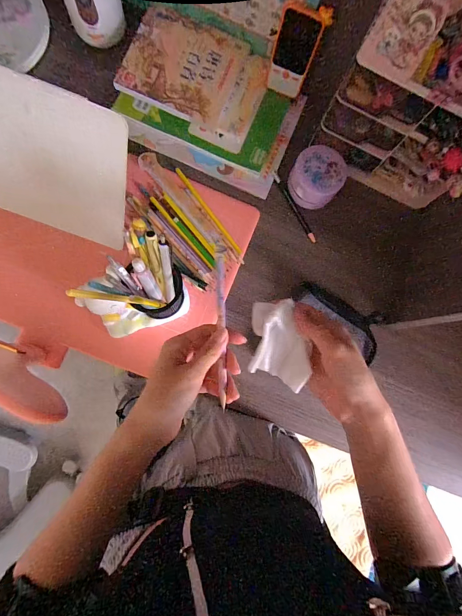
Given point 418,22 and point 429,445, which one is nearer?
point 418,22

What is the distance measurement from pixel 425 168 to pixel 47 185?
1.778 ft

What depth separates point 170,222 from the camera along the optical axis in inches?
19.67

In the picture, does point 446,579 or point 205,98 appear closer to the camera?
point 446,579

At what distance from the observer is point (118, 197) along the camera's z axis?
0.43 meters

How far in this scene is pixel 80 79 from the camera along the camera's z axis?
1.784 feet

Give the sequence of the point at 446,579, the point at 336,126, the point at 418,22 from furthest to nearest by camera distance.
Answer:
the point at 336,126
the point at 418,22
the point at 446,579

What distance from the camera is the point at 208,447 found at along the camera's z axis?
0.39 metres

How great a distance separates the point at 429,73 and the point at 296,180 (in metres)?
0.20

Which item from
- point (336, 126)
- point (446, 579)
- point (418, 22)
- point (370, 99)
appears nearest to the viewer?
point (446, 579)

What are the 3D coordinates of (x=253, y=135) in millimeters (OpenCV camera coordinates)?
(37, -288, 535)

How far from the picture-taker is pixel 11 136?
404 millimetres

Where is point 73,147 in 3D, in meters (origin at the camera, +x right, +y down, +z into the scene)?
(-0.198, -0.201, 0.401)

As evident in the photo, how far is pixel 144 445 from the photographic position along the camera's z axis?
24.3 centimetres

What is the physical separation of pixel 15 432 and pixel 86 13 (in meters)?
1.21

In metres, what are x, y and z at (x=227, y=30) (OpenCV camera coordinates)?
(-0.006, -0.442, 0.516)

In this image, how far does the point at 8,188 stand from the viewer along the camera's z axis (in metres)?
0.45

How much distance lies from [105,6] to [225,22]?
7.31 inches

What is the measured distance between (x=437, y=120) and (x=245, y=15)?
32.6 centimetres

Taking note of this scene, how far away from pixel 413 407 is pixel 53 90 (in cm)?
68.0

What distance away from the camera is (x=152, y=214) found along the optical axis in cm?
50.0

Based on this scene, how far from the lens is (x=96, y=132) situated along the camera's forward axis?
0.39 m

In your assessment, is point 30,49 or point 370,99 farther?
point 30,49
